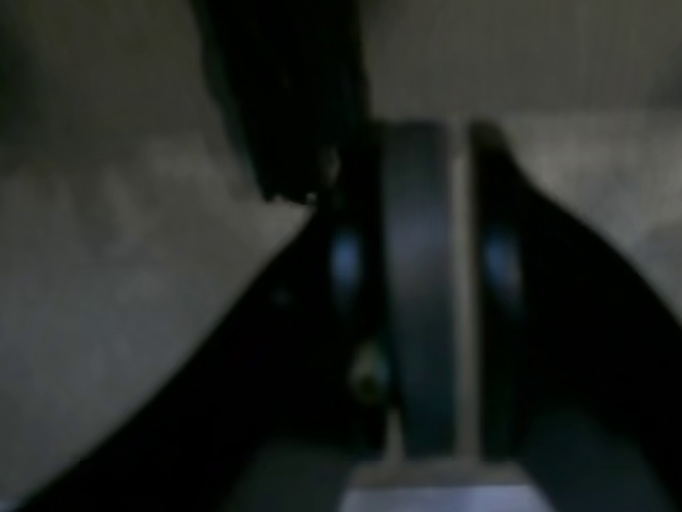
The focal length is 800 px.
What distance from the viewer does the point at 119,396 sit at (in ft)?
3.559

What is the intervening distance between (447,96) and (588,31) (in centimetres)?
14.4

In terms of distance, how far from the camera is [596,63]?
2.351ft

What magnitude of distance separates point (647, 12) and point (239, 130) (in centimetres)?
40.2

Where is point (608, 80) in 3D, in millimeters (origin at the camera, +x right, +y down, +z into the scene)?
(256, -167, 727)

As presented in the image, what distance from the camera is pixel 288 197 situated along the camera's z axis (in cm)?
77.2

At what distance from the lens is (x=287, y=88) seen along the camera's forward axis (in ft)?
2.268

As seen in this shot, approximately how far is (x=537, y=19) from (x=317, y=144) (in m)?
0.227

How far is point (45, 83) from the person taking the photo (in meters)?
0.787

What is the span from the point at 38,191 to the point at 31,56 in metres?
0.158

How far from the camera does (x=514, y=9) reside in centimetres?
68.9

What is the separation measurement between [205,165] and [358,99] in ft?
0.641

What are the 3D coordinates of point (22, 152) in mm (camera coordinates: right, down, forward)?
(-309, -104, 841)

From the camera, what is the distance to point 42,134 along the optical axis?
826 millimetres

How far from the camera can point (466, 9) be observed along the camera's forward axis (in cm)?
69.3

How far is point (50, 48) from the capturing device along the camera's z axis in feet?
2.496

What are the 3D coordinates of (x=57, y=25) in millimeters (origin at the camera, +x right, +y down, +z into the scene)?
(-246, -205, 747)
